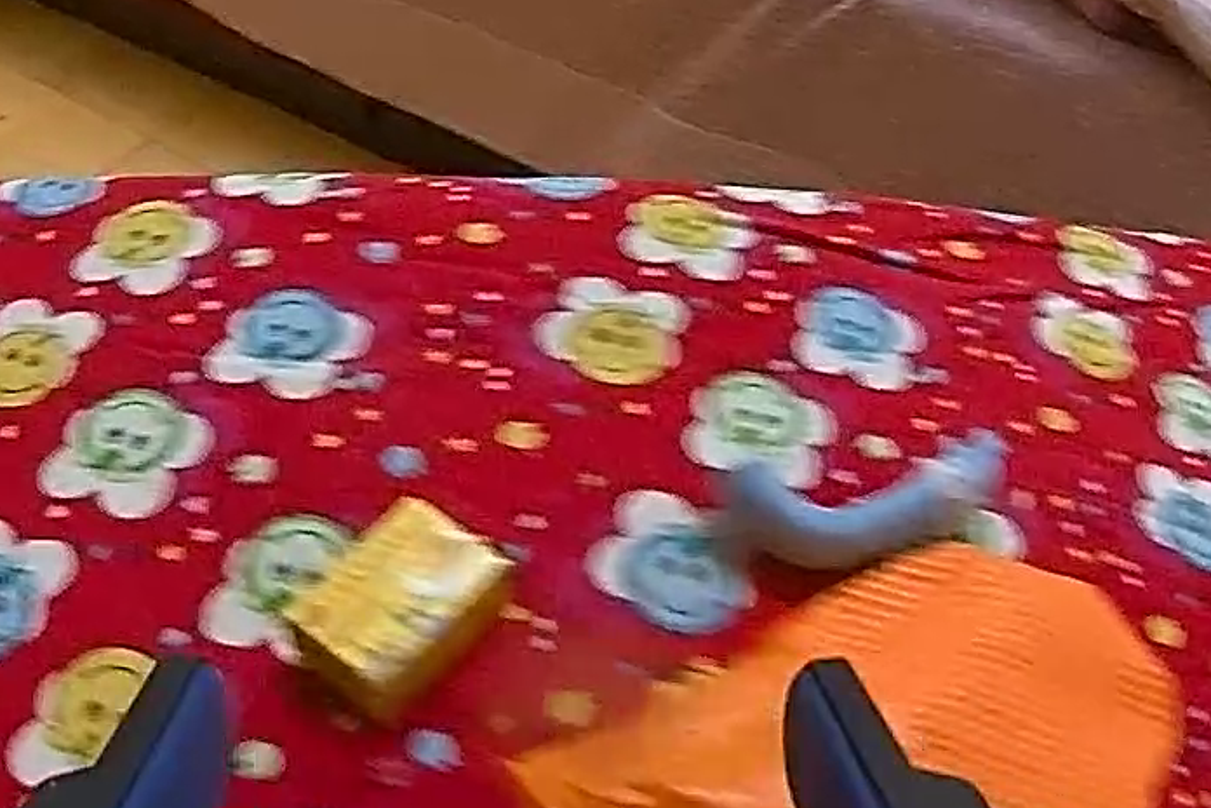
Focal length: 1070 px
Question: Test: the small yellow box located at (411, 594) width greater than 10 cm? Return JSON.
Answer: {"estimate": false}

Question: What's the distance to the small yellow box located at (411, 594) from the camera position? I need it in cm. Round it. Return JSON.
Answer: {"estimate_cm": 22}

